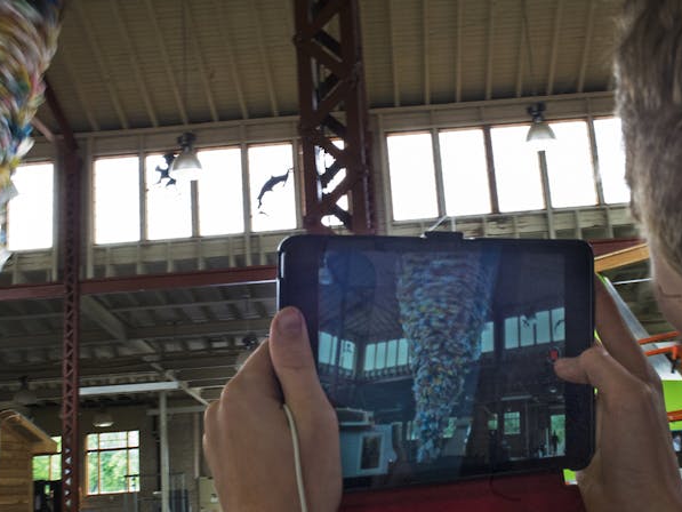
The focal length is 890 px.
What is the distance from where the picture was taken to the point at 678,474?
0.94m

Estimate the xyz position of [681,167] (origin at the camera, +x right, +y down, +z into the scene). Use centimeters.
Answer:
(17, -5, 45)

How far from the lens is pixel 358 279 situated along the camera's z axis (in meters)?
0.87

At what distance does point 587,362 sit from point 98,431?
23.8 meters

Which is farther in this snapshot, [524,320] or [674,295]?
[524,320]

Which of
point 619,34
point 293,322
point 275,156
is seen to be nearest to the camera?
point 619,34

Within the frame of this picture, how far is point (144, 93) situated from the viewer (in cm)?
1408

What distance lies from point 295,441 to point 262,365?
9 centimetres

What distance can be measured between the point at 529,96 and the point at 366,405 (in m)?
14.4

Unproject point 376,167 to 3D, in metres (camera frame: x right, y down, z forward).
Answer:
(0.60, -1.48, 14.71)

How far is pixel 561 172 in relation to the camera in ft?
48.3

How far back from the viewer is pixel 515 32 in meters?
13.5

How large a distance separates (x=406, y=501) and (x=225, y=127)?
1427cm

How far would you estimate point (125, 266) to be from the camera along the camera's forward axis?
14839mm

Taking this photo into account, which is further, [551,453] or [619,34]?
[551,453]

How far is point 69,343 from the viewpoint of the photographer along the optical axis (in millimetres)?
12620

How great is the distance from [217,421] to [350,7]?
668 cm

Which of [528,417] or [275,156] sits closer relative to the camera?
[528,417]

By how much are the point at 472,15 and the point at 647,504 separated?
42.6 ft

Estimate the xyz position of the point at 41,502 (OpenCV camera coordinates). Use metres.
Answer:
(-4.16, 3.42, 12.63)

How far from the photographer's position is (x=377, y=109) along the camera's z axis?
1479 centimetres

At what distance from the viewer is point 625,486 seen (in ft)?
2.87

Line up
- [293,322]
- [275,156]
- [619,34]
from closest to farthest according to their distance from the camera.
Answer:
1. [619,34]
2. [293,322]
3. [275,156]
